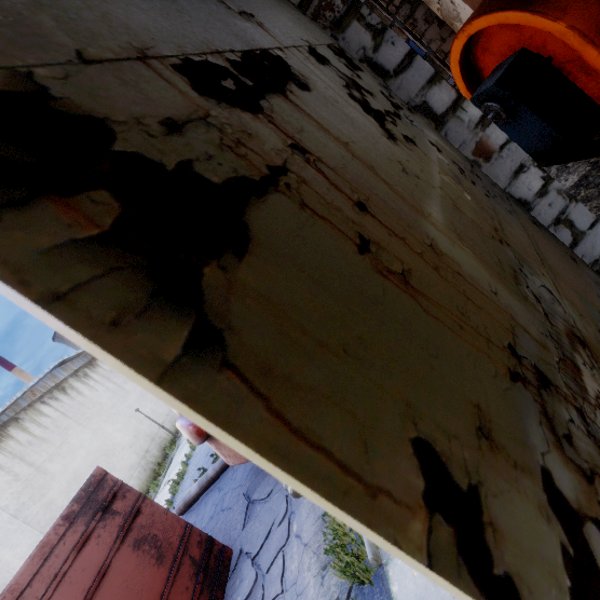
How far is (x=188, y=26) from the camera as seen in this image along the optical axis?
0.95m

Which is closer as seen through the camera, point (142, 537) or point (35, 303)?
point (35, 303)

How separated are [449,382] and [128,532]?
7160 millimetres

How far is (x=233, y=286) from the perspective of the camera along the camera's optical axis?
477 millimetres

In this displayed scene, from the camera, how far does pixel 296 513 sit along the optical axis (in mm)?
6010

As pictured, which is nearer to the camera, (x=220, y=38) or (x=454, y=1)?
(x=220, y=38)

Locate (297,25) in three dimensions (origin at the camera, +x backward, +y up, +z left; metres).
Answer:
(-1.91, 1.57, 0.02)

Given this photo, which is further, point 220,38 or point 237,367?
point 220,38

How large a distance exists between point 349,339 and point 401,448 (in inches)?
6.6

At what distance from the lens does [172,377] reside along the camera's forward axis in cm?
36

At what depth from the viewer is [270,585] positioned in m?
5.32

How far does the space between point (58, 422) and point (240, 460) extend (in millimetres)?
16189

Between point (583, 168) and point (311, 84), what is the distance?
16.7ft

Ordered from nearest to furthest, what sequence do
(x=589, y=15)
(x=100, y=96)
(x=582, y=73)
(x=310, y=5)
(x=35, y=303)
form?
(x=35, y=303) < (x=100, y=96) < (x=310, y=5) < (x=589, y=15) < (x=582, y=73)

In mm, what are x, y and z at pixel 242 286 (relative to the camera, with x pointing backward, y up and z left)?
(-487, 20, 83)

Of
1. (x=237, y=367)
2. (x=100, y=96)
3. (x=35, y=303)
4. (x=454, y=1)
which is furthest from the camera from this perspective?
(x=454, y=1)

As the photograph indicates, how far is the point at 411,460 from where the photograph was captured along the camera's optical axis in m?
0.49

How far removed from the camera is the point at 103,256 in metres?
0.39

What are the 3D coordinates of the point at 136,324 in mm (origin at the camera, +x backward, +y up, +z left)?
(-364, -25, 176)

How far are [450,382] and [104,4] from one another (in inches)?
42.9

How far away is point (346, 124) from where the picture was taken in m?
1.28

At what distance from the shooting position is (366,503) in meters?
0.41

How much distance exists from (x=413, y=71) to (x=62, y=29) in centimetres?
253
